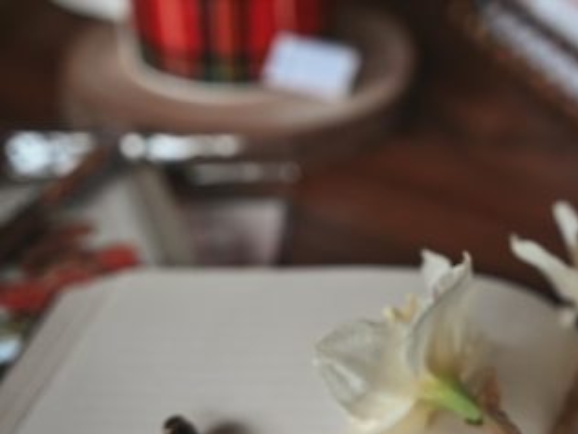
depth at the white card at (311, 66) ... 641mm
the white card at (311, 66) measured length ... 29mm
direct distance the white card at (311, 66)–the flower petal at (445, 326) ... 210mm
